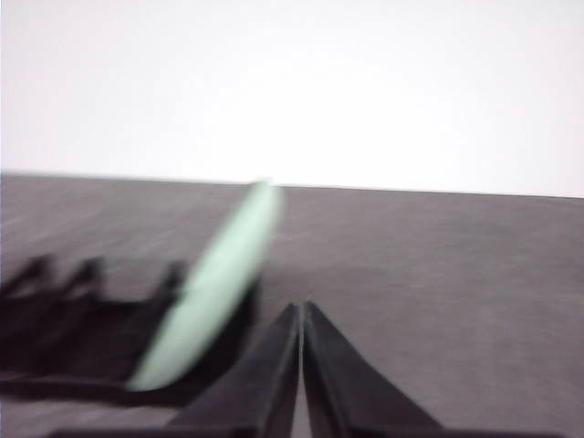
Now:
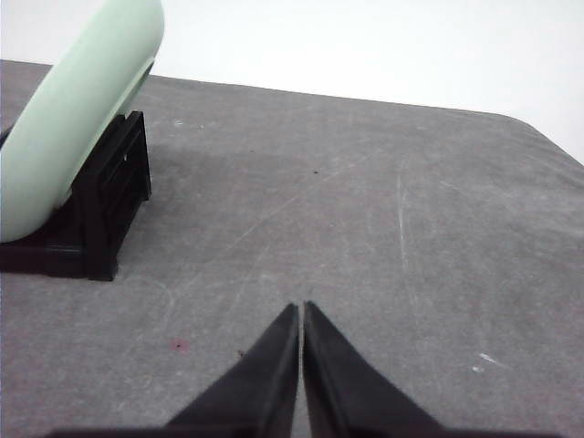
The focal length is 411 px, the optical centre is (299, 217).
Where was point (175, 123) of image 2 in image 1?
[275, 236]
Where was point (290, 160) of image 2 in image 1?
[375, 271]
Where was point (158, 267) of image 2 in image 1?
hidden
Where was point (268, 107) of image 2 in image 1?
[354, 209]
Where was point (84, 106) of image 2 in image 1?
[222, 297]
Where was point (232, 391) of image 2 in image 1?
on the gripper
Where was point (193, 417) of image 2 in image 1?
on the gripper
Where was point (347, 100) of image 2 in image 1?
[428, 194]
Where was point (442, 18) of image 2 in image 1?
[518, 117]
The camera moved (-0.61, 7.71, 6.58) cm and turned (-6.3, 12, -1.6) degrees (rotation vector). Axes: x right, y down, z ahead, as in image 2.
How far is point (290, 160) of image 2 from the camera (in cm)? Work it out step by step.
Match in image 1: (375, 271)
Lens distortion: small
Corrected for the turn = (375, 271) rotated by (6.3, -12, 1.6) degrees = (287, 226)
Disparity in y = 226 - 160 = 66 px
Pixels from centre = 226 - 217 = 9 px
Depth = (focal length × move down - pixels from centre × move ahead) / disparity = (411 × 7.71 - 9 × 6.58) / 66 = (3168.81 - 59.22) / 66 = 3109.59 / 66 = 47.1 cm
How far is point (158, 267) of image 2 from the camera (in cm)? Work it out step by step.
Match in image 1: hidden, so can't triangulate
Depth by eye ≈ 30.0 cm
